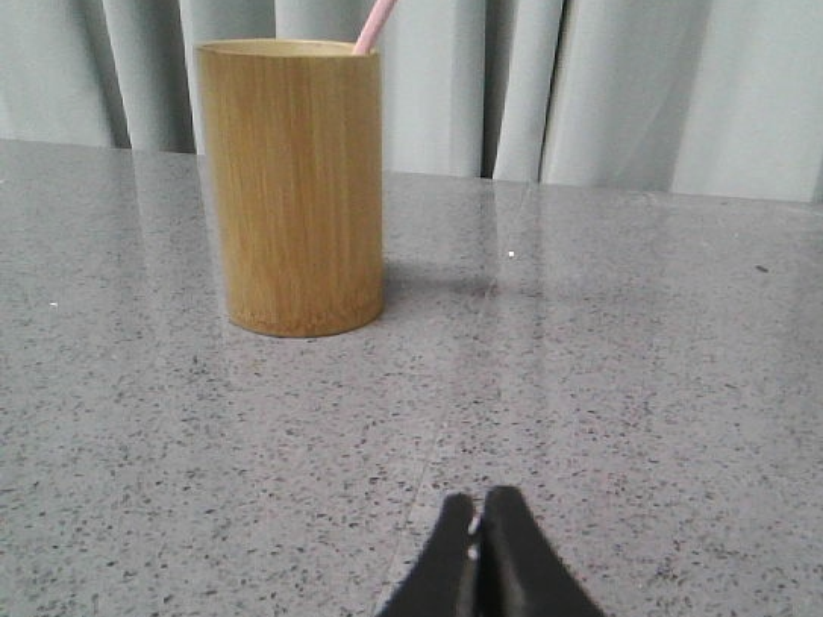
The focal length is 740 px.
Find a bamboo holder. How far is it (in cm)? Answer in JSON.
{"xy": [291, 106], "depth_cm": 31.2}
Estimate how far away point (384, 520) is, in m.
0.244
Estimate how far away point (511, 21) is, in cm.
63.0
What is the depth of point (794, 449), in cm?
29.4
